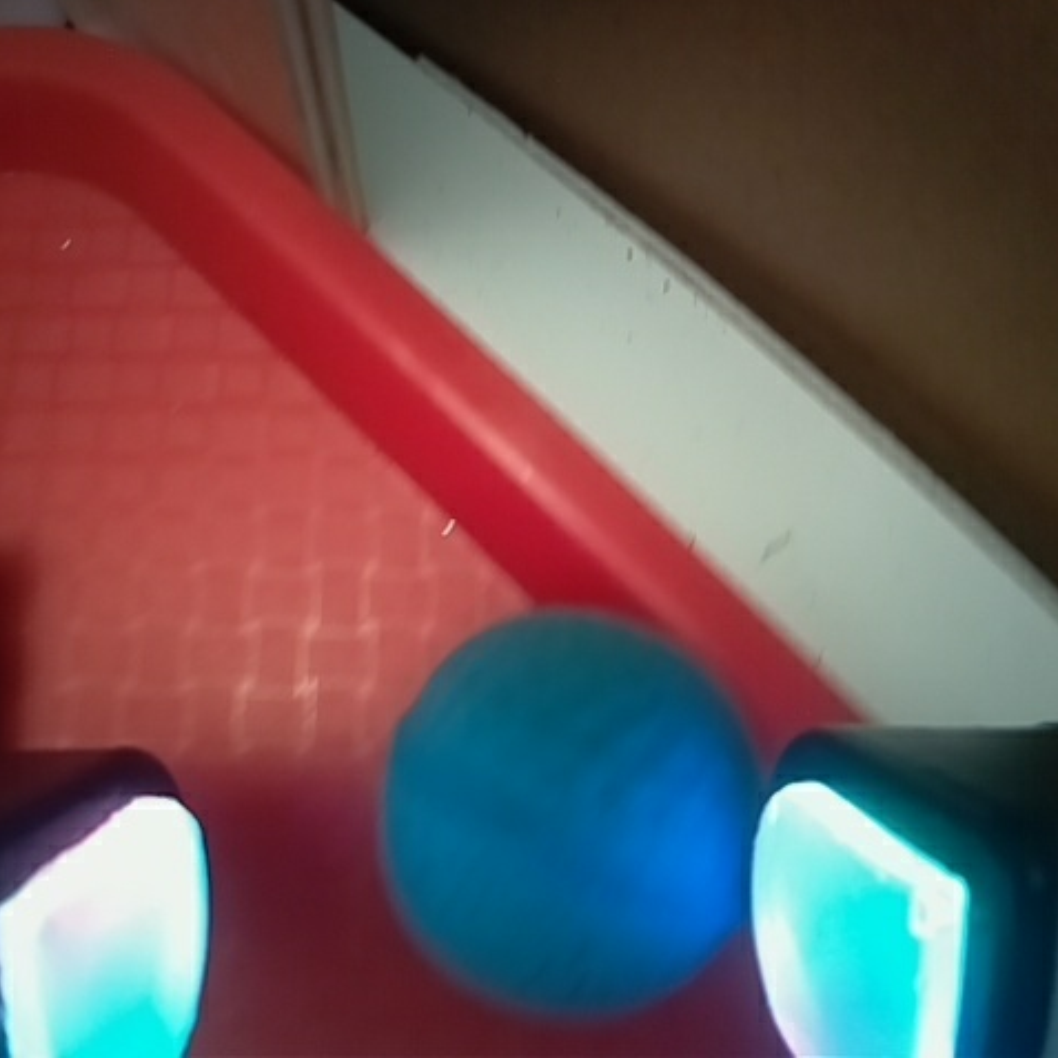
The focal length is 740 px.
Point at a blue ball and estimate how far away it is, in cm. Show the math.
Position in the image: (573, 779)
Opposite edges: (549, 1012), (589, 615)
Size in the image = √((589 − 549)² + (1012 − 615)²) = 399 px
True size ≈ 3.7 cm
Depth = focal length × true size / size in the image = 740 × 3.7 / 399 = 6.9 cm
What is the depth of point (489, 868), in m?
0.06
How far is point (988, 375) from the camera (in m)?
0.10
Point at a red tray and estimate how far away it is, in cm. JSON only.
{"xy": [222, 535], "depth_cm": 10.4}
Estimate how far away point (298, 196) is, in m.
0.10
